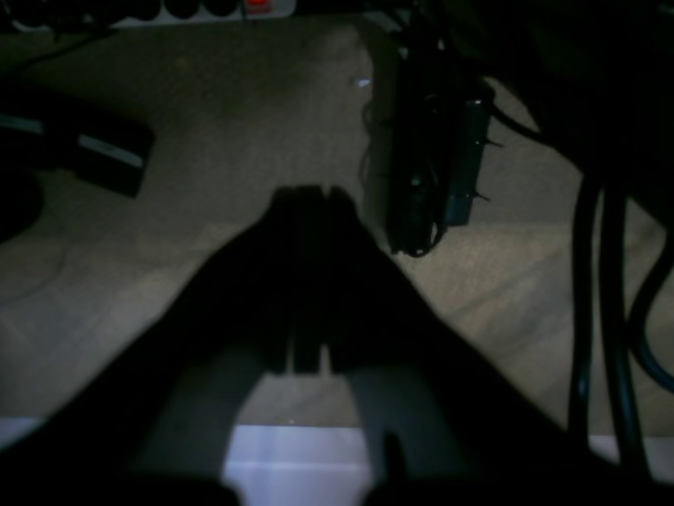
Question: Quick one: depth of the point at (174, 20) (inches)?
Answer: 19.0 in

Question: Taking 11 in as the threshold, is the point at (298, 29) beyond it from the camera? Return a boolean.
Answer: True

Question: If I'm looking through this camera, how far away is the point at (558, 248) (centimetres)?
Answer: 78.6 cm

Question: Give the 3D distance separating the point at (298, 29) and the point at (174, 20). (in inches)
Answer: 5.9 in

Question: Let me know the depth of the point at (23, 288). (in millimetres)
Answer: 740 mm

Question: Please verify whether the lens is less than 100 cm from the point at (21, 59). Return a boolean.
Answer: True

